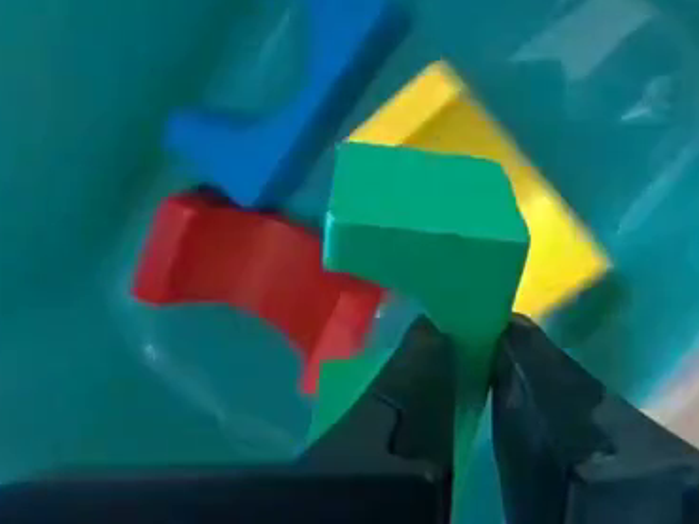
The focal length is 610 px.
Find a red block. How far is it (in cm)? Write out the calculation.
Location: (227, 254)
Edge pixels: (153, 226), (361, 341)
Size in pixels = √((361 − 153)² + (341 − 226)²) = 238 px
Real size ≈ 6.8 cm
Depth = focal length × real size / size in pixels = 610 × 6.8 / 238 = 17.4 cm
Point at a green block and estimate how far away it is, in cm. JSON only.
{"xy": [424, 222], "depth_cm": 8.7}
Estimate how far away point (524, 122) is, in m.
0.16
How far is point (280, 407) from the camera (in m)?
0.20
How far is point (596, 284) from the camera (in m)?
0.17
